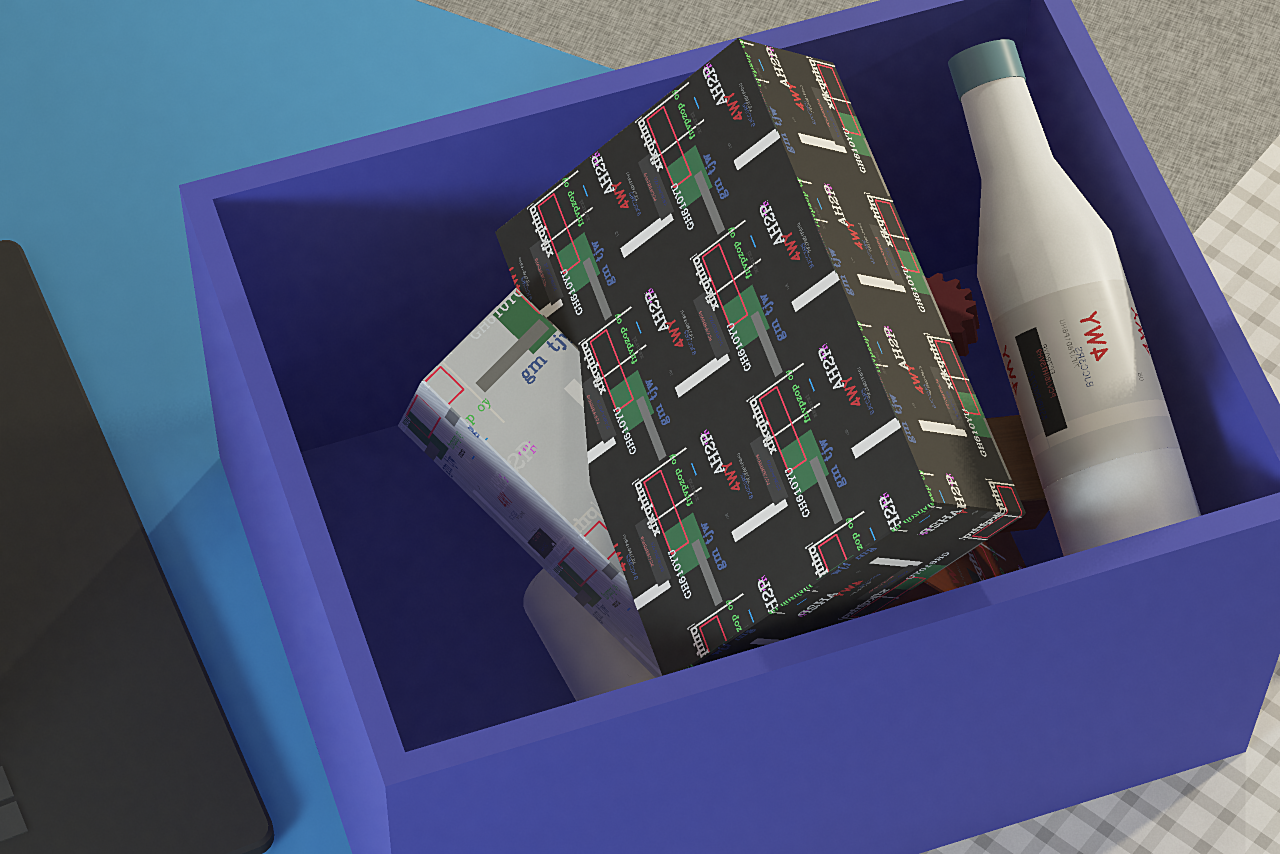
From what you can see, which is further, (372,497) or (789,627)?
(372,497)

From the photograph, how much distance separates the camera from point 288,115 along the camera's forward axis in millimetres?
1857

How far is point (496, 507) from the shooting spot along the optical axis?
1.59 meters

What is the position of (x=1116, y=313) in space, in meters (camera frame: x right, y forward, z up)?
(0.200, 1.541, 0.048)

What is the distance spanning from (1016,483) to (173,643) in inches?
15.65

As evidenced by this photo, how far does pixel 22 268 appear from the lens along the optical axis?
179.0 centimetres

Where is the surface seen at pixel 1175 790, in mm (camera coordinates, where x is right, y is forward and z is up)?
(242, 1663, -165)

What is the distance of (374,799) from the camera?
146.9 centimetres

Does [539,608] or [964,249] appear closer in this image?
[539,608]

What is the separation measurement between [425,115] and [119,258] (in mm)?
173

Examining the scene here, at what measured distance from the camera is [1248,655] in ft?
5.20

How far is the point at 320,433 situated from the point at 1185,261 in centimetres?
43.2

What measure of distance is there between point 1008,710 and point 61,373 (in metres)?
0.50

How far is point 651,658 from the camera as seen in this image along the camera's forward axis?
158.6 centimetres

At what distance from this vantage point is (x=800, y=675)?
4.771ft

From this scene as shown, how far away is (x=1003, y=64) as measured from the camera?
5.163 ft

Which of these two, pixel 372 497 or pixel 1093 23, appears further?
pixel 1093 23

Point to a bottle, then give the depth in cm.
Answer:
(1066, 324), 153.5 cm
